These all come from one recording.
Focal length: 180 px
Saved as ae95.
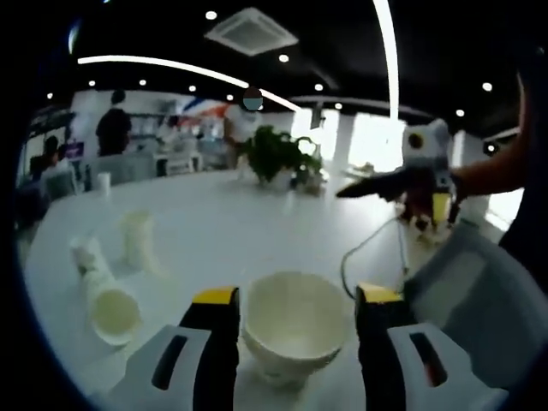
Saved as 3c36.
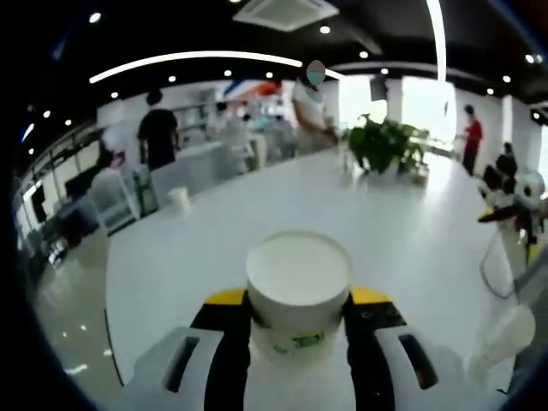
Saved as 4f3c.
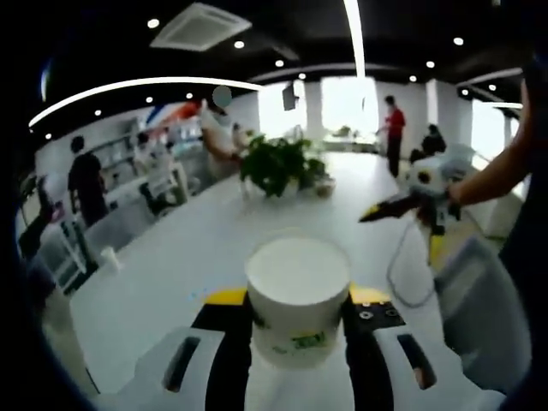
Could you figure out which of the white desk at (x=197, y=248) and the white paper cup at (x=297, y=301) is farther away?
white desk
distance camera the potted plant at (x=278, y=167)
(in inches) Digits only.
27.0
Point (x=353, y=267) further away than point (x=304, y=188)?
nope
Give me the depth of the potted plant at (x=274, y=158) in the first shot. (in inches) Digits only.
29.3
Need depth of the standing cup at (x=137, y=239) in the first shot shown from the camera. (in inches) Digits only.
8.0
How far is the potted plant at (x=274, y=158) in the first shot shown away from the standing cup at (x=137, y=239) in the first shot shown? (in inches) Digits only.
24.5
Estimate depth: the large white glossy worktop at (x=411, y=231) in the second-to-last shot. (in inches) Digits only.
16.6
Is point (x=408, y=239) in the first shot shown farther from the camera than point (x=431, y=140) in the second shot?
nope
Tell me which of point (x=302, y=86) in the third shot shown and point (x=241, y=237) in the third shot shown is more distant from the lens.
point (x=302, y=86) in the third shot shown
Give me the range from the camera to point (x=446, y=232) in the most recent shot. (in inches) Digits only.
8.1
